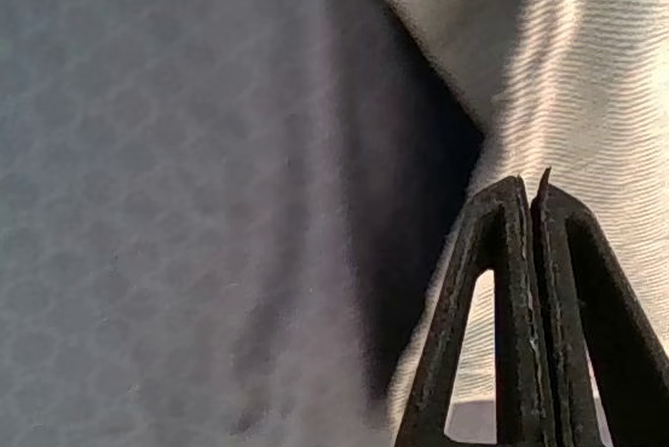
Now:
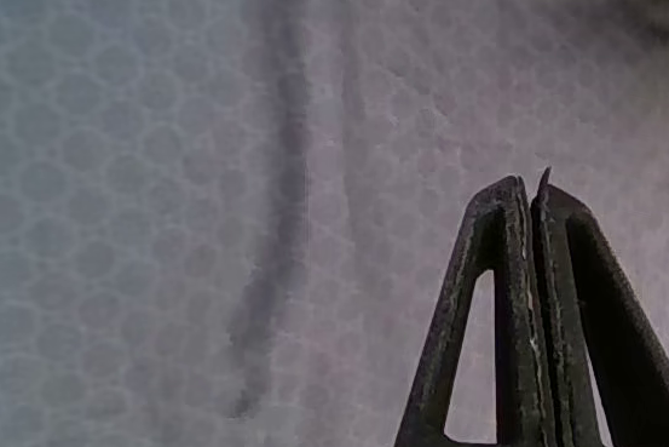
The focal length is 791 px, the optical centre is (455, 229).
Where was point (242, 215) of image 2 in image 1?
[248, 244]
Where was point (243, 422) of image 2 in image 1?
[245, 439]
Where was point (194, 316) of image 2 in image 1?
[201, 340]
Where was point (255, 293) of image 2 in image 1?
[259, 318]
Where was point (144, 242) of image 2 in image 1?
[156, 271]
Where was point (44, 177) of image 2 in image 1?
[64, 210]
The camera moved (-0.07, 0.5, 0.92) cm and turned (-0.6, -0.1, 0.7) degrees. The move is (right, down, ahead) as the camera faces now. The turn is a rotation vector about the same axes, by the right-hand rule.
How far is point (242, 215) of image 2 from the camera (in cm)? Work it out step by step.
Same point in image 1: (248, 244)
Lens distortion: small
Without the rotation = (248, 244) rotated by (0.6, 0.1, -0.7) degrees = (250, 238)
Shift in y = 238 - 215 = 23 px
Pixels from centre = 238 - 229 = 9 px
Depth = (focal length × move down - pixels from centre × move ahead) / shift = (791 × 0.5 - 9 × 0.92) / 23 = (395.5 - 8.28) / 23 = 387.22 / 23 = 16.8 cm
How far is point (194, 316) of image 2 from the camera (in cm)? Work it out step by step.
Same point in image 1: (201, 340)
Lens distortion: small
Without the rotation = (201, 340) rotated by (0.6, 0.1, -0.7) degrees = (204, 335)
Shift in y = 335 - 316 = 19 px
Pixels from centre = 335 - 229 = 106 px
Depth = (focal length × move down - pixels from centre × move ahead) / shift = (791 × 0.5 - 106 × 0.92) / 19 = (395.5 - 97.52) / 19 = 297.98 / 19 = 15.7 cm
